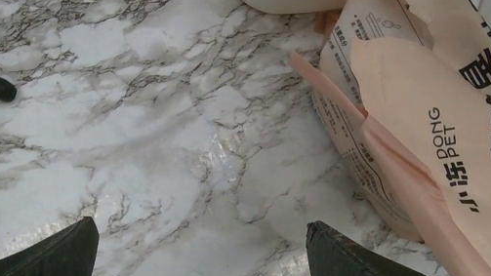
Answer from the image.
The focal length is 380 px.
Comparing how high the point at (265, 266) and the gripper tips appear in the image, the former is lower.
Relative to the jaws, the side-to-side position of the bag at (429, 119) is 0.136 metres to the right.
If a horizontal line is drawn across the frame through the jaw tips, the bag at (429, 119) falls above it.
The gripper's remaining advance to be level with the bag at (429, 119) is 0.096 metres.
